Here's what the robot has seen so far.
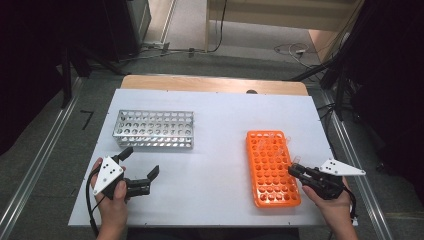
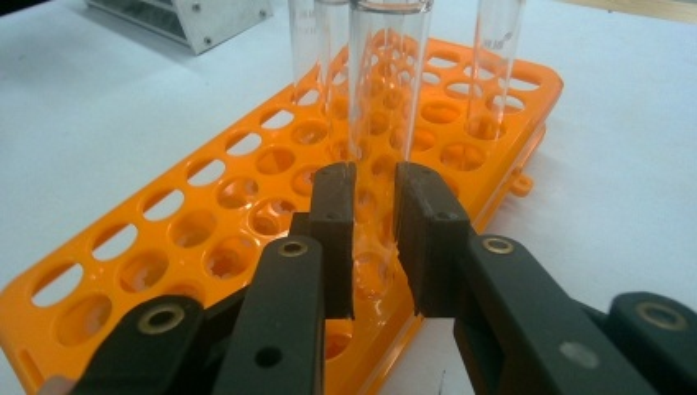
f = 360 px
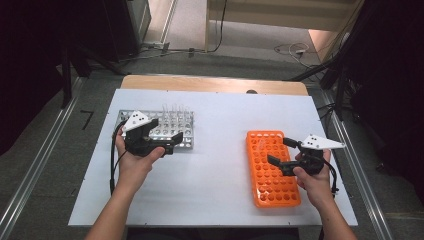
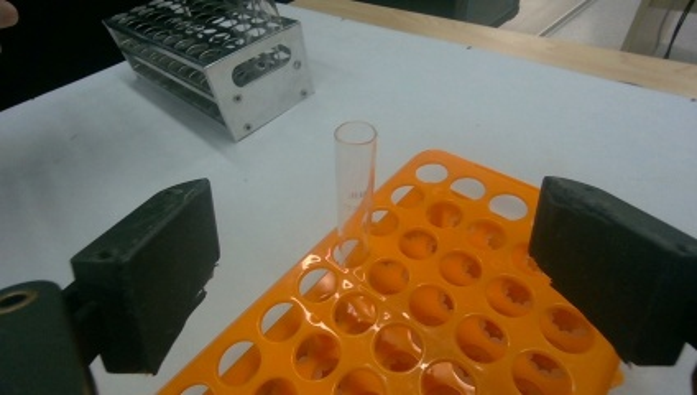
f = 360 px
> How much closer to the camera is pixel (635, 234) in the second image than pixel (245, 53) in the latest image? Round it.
13 cm
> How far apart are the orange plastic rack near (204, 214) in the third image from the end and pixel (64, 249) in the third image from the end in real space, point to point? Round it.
5 cm
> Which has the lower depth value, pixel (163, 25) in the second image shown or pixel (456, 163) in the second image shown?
pixel (456, 163) in the second image shown
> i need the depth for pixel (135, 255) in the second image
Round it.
13 cm
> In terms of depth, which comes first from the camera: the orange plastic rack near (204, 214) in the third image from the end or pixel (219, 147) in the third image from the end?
the orange plastic rack near (204, 214) in the third image from the end
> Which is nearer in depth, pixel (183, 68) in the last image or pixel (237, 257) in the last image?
pixel (237, 257) in the last image
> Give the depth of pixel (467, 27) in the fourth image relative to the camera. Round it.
48 cm
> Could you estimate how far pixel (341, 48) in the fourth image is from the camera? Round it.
44 cm
